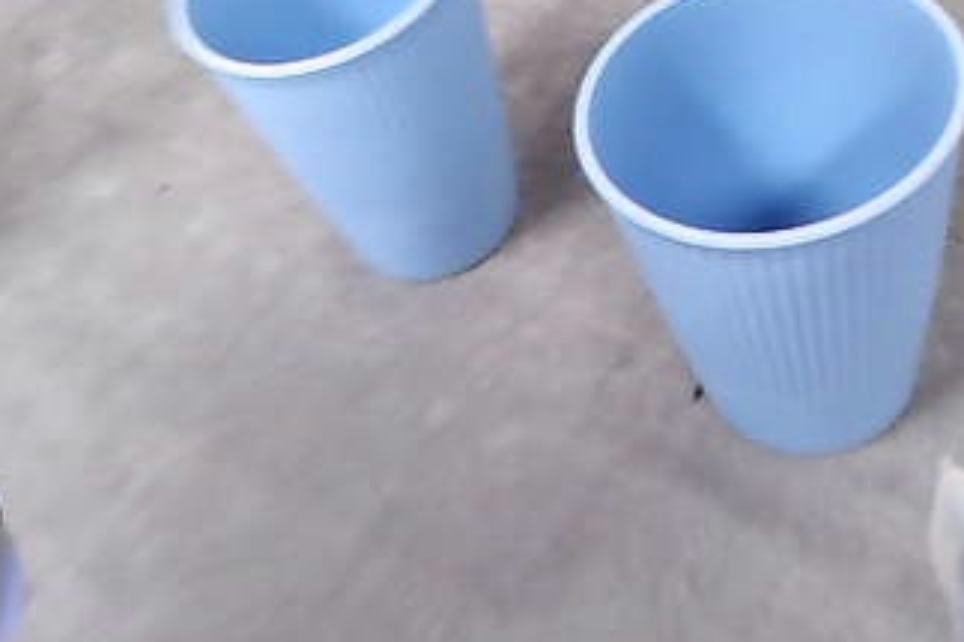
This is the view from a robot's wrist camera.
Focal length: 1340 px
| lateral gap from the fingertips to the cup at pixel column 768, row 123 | right by 2.8 in |
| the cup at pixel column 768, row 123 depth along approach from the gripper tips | 8.3 in |
